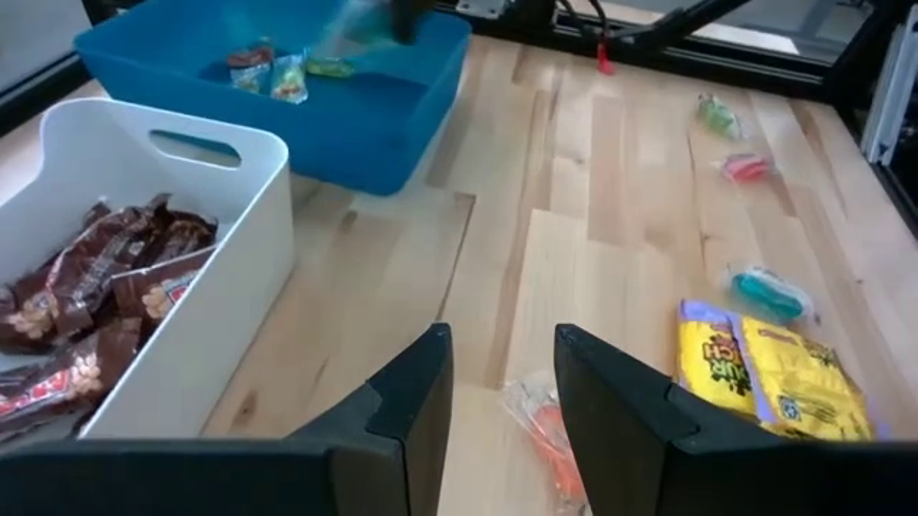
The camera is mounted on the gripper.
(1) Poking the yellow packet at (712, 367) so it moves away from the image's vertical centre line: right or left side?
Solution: Left.
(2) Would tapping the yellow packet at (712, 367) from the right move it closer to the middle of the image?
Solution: Yes.
